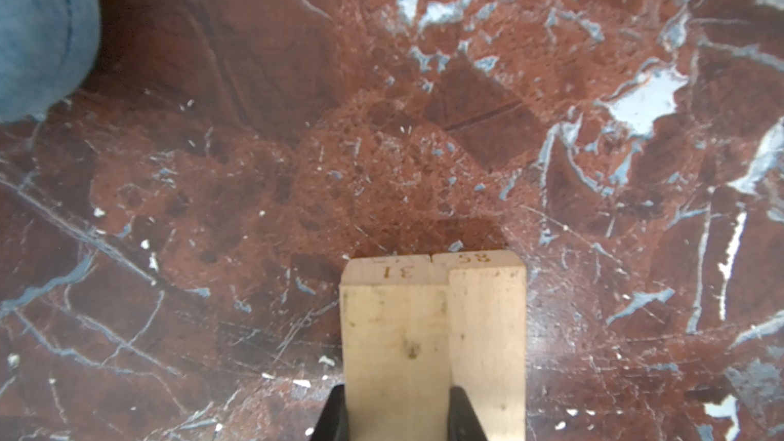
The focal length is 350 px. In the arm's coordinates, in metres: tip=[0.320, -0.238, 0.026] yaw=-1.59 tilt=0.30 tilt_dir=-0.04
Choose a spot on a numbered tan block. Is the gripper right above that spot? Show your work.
Numbered tan block: pixel (392, 332)
Where the gripper would land: (406, 412)
Error right in the image: about -0.004 m
Error up in the image: about 0.027 m
Image right, in the arm's axes = (cos(yaw), sin(yaw)) = (cos(-1.59), sin(-1.59)) = (-0.019, -1.000)
Image up, in the arm's axes = (-sin(yaw), cos(yaw)) = (1.000, -0.019)
Move = error right * image right + error up * image up = -0.004 * (-0.019, -1.000) + 0.027 * (1.000, -0.019) = (0.027, 0.003) m
New position = tip + move = (0.320, -0.238) + (0.027, 0.003) = (0.347, -0.235) m
Distance to move = sqrt(0.027^2 + 0.003^2) = 0.027 m
Lined up (within 0.02 m)? 0.027 >= 0.02, so no
